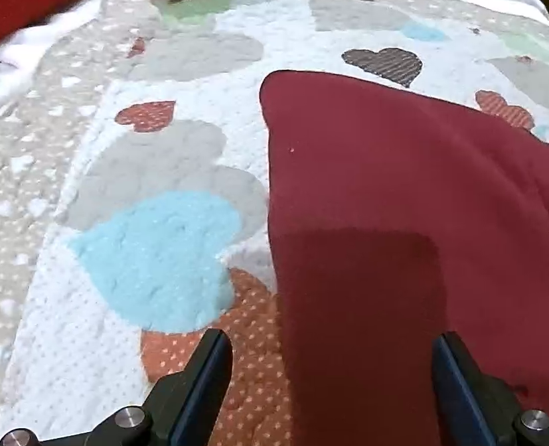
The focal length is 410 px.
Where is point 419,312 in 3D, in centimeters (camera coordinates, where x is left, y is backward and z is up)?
(-4.7, -12.6, -2.9)

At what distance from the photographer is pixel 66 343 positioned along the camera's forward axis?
166 mm

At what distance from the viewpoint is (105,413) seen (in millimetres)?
145

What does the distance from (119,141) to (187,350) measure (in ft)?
0.52

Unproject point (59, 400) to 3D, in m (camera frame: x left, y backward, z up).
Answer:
(0.096, -0.148, -0.074)

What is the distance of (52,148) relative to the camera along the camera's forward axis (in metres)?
0.25

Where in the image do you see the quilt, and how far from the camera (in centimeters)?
[24, 273], 18.7 centimeters

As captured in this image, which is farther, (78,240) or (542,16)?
(542,16)

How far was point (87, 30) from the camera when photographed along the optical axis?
0.35 meters

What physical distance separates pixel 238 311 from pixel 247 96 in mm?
178

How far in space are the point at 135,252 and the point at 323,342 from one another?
0.392 feet

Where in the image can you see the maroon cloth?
[435, 207]

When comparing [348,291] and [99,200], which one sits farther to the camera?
[99,200]

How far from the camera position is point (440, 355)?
9.3cm

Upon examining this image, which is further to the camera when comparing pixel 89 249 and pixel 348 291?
pixel 89 249

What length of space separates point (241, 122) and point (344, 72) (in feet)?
0.37

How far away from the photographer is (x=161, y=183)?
234 mm

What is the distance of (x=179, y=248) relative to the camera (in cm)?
20.5

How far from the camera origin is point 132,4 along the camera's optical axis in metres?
0.40
